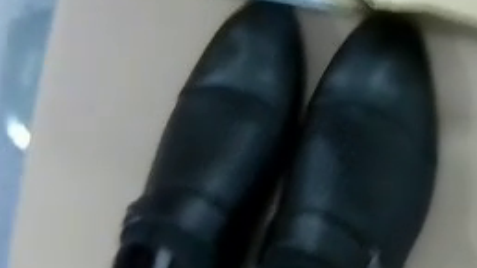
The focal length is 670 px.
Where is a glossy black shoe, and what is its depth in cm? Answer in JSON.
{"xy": [357, 196], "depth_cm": 38.2}
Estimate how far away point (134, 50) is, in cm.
47.9
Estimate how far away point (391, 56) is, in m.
0.400
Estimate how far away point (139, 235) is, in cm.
38.7
